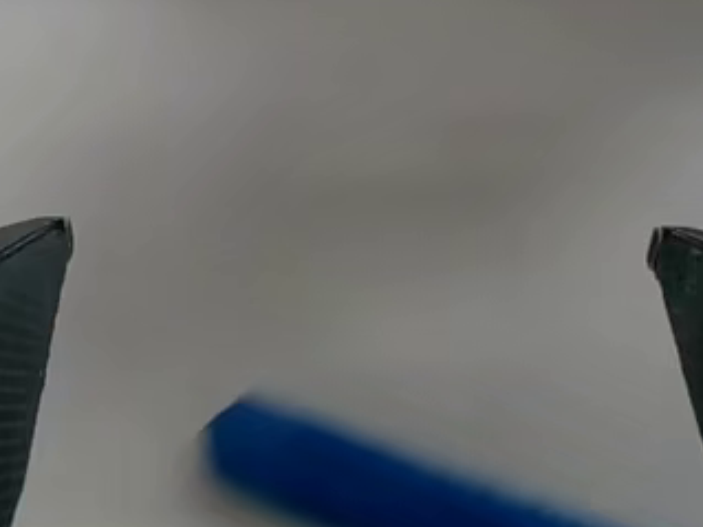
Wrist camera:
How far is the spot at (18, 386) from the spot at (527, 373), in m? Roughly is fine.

roughly 0.07 meters

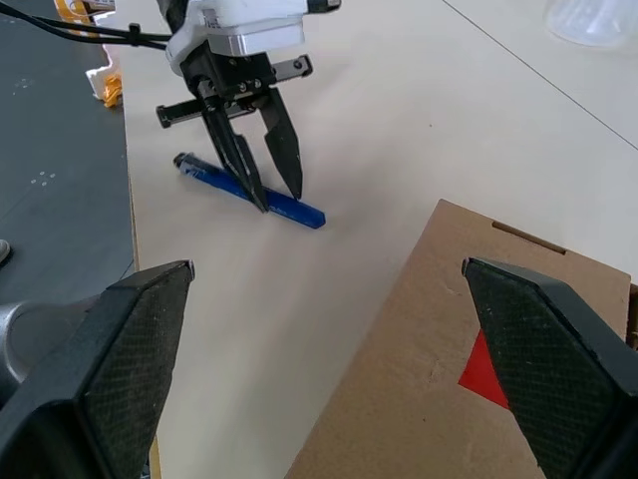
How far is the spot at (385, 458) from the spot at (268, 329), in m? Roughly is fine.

roughly 0.10 meters

